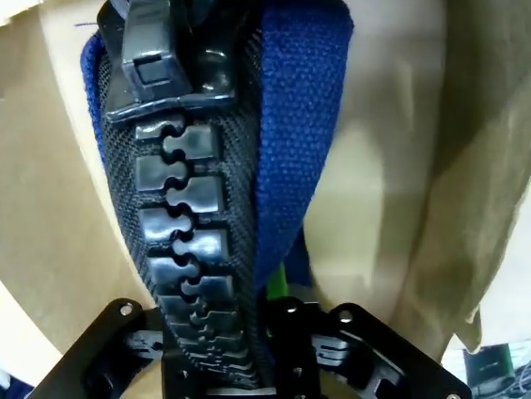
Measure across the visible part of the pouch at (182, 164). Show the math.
Real span ≈ 4.2 cm
Edges: (103, 151), (315, 186)
Apparent span = √((315 − 103)² + (186 − 151)²) = 215 px
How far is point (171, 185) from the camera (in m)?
0.060
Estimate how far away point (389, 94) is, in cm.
12.4
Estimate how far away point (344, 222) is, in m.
0.164
